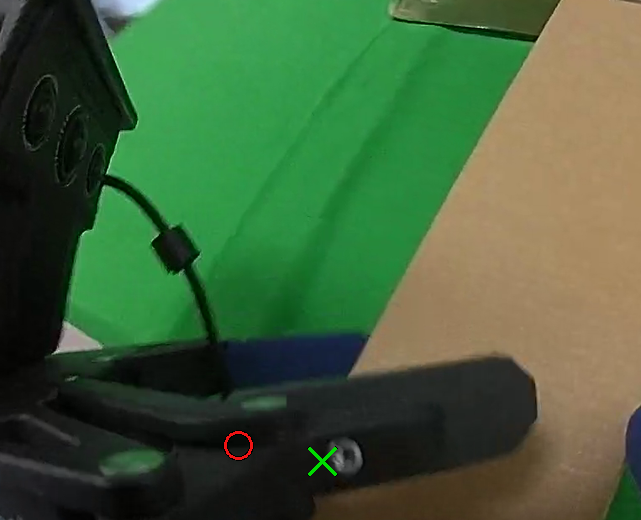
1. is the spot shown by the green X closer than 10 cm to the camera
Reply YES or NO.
YES.
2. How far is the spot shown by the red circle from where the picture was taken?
About 7.8 cm.
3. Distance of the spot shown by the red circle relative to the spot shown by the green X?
About 1.4 cm.
